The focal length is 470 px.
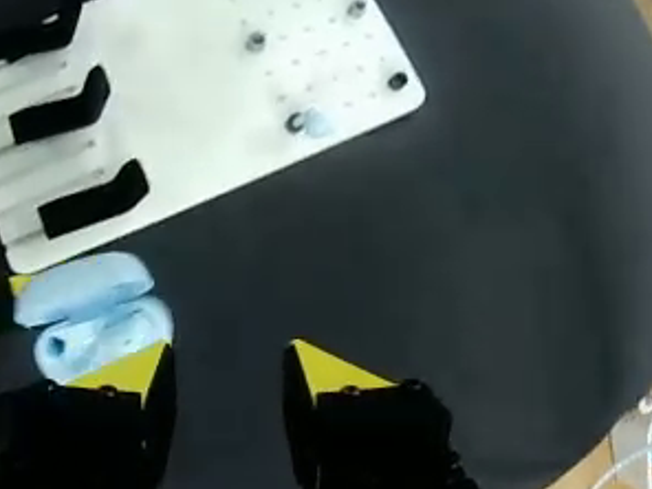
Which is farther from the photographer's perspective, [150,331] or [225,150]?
[225,150]

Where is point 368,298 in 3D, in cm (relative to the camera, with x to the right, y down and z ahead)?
(2.8, 3.5, 30.2)

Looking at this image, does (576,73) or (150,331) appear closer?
(150,331)

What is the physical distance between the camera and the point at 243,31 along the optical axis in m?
0.282

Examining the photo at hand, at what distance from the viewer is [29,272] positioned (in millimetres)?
241

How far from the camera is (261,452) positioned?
28.0 cm

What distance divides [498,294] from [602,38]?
291 millimetres

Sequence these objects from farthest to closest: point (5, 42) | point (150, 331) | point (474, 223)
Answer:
point (474, 223), point (5, 42), point (150, 331)

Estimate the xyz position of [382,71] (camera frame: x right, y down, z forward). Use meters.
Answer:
(0.041, -0.118, 0.306)

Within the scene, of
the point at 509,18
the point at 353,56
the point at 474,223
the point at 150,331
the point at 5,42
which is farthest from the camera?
the point at 509,18

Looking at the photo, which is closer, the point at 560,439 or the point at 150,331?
the point at 150,331

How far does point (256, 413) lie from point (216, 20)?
0.257 meters

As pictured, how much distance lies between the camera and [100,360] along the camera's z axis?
147mm

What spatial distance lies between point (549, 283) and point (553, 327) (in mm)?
36

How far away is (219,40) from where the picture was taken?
277 mm

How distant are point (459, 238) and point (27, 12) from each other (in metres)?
0.347

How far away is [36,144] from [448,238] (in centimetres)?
28.0

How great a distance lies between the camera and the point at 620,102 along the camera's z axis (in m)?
0.383

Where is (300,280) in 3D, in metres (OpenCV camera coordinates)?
(-0.015, 0.023, 0.291)

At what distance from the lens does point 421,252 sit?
313 millimetres

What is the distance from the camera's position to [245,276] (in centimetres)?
28.1

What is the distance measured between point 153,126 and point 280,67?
3.61 inches

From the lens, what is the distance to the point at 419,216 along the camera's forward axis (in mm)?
314
